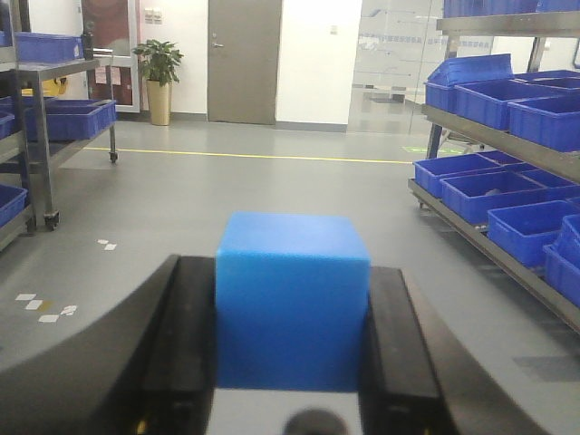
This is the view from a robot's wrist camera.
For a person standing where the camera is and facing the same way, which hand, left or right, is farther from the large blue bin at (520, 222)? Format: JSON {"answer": "left"}
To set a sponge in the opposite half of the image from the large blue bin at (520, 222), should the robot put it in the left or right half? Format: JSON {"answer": "left"}
